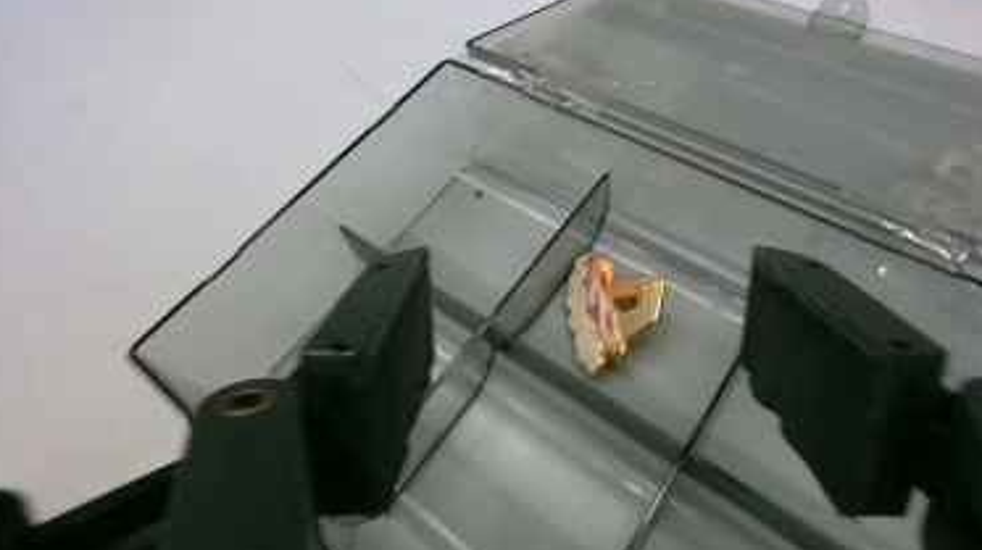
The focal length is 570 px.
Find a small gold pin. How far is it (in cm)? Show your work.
Pixel: (614, 309)
Opposite edges: (585, 369), (621, 279)
Size in the image = sqrt((621 - 585)^2 + (369 - 279)^2) = 97 px
True size: about 2.8 cm
Distance from the camera = focal length * true size / size in the image = 570 * 2.8 / 97 = 16.5 cm
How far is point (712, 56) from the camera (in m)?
0.227
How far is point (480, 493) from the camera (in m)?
0.152
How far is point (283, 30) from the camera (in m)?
0.285
